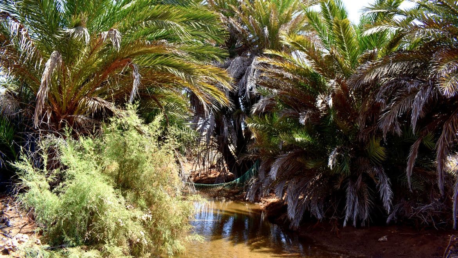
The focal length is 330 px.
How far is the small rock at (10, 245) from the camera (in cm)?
467.2
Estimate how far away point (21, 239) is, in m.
4.977
